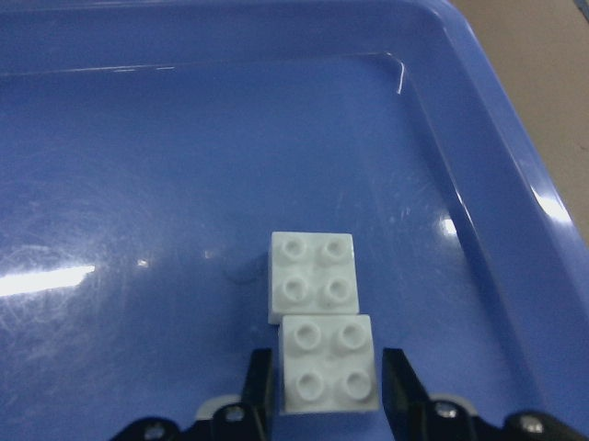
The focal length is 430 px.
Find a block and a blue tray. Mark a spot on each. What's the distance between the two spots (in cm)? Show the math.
Block: pixel (311, 271), depth ≈ 16.0 cm
Blue tray: pixel (175, 130), depth ≈ 20.3 cm
Difference in the image plane ≈ 8.9 cm
Depth difference = 20.3 − 16.0 = 4.3 cm
Total distance = √(difference in the image plane² + depth difference²) = √(8.9² + 4.3²) = 9.9 cm
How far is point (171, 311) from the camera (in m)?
0.165
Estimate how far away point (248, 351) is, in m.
0.162
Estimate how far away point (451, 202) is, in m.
0.203
